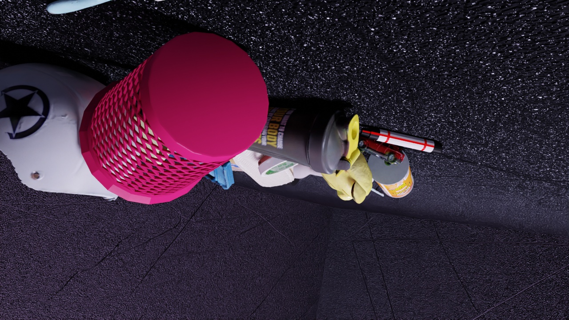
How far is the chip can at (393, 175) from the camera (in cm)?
84.8
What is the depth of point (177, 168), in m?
0.843
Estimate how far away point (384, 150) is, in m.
0.705
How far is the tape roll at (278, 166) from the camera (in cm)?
76.3
